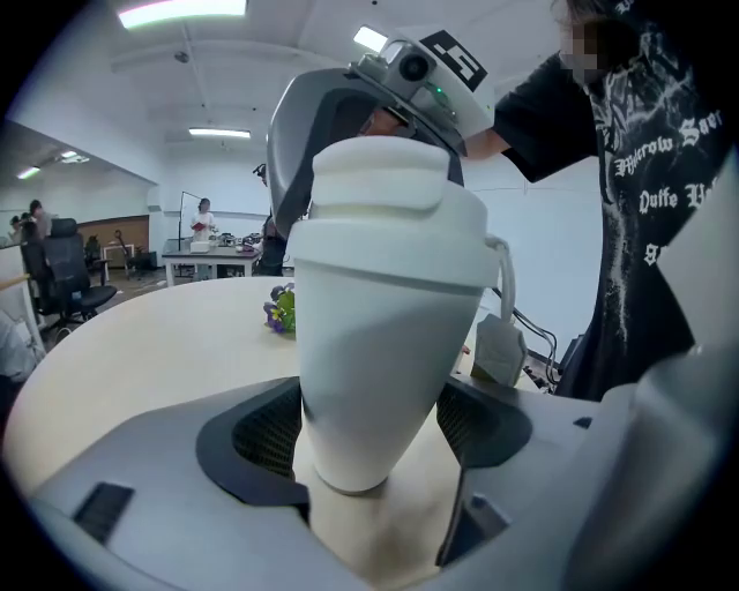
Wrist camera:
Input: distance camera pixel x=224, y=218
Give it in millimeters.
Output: About 3508 mm.
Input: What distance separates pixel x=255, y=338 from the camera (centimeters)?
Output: About 28 cm.
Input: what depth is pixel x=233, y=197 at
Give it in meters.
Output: About 3.46 m.
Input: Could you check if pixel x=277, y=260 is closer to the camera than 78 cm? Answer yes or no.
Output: No.
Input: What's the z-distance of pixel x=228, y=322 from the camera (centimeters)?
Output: About 31 cm.
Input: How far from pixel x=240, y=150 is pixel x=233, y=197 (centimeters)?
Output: About 129 cm.
